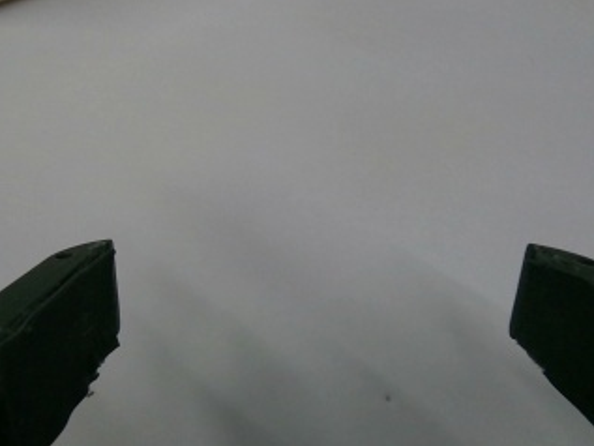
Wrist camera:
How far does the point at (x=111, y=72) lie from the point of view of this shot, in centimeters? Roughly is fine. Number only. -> 22
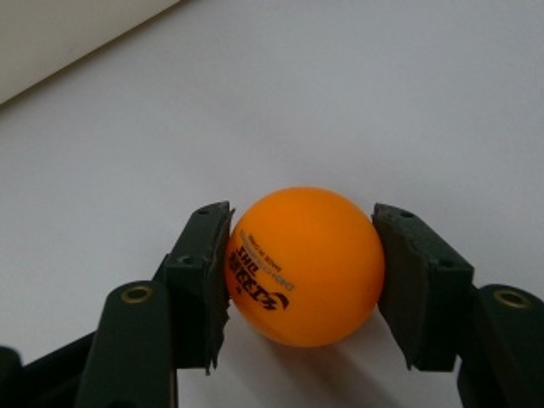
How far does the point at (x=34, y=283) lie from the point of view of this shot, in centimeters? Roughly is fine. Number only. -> 12
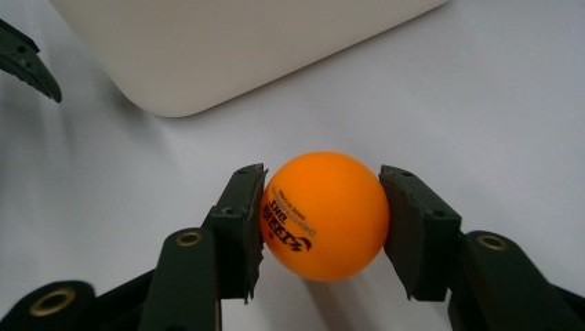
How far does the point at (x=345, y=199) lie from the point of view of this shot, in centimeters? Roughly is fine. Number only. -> 7
